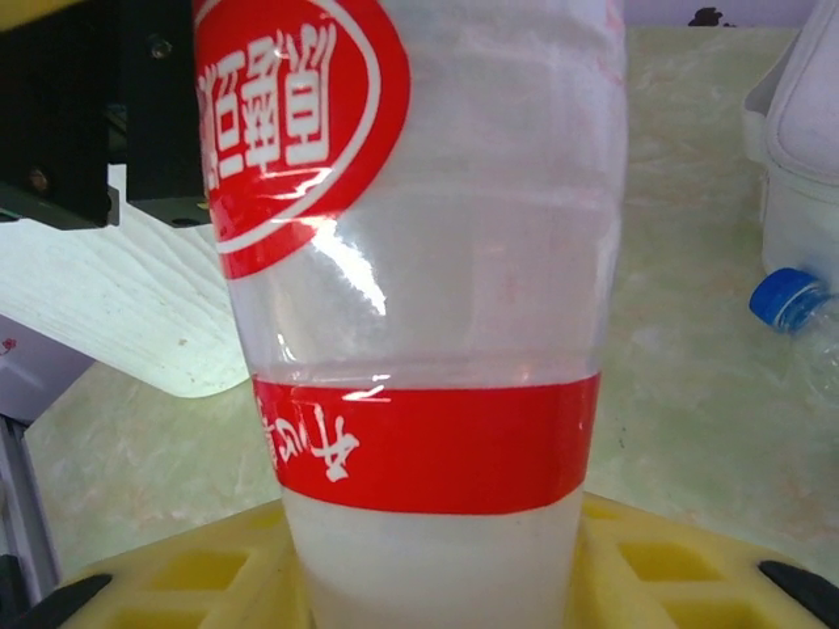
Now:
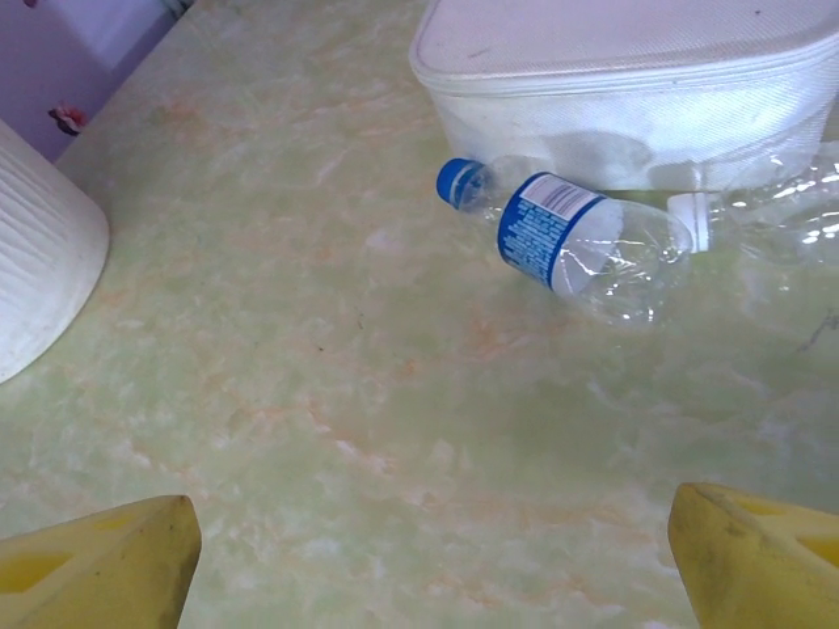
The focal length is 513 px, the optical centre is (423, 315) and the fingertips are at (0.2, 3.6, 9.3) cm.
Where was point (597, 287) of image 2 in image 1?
out of view
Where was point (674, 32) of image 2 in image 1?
out of view
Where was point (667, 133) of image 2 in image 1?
out of view
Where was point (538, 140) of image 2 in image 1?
out of view
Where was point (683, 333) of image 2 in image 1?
out of view
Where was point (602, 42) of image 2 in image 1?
out of view
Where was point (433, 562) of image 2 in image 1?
out of view
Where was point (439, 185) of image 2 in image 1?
[756, 298]
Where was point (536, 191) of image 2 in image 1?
out of view
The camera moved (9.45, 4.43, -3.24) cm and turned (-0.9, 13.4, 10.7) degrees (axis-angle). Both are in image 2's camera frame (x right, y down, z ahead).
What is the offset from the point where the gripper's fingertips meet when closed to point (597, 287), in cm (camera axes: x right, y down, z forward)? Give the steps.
Same point in image 1: out of view, so can't triangulate
Depth: about 25.7 cm
Right of the camera = (x - centre x) * depth / focal length = (597 - 423) * 25.7 / 513 = 8.7 cm
Down from the camera = (y - centre y) * depth / focal length = (287 - 315) * 25.7 / 513 = -1.4 cm
Offset = (right, down, depth) - fingertips = (8.7, -1.4, 25.7) - (0.2, 3.6, 9.3) = (8.5, -5.0, 16.4) cm
If I closed now, would that point be between the fingertips? no
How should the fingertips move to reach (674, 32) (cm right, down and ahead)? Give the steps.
Same point in image 1: out of view, so can't triangulate
Depth: about 24.4 cm
Right of the camera: about 12.1 cm
Down from the camera: about -13.7 cm
Offset = (right, down, depth) - fingertips = (12.1, -13.7, 24.4) - (0.2, 3.6, 9.3) = (11.9, -17.3, 15.1) cm
If I closed now, would that point be between the fingertips? no
